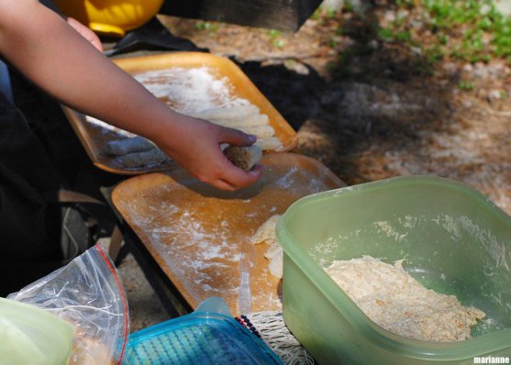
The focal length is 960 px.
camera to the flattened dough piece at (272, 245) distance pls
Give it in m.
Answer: The depth is 1.291 metres.
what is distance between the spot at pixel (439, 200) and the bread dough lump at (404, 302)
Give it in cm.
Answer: My estimate is 14.6 centimetres.
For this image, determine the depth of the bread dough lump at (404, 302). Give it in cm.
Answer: Roughly 110.5 centimetres from the viewpoint.
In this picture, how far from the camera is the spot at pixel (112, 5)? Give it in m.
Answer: It's roughly 1.713 metres from the lens.
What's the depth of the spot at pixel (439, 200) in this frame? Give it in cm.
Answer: 117.4 centimetres from the camera.
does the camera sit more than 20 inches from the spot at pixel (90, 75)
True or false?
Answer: True.
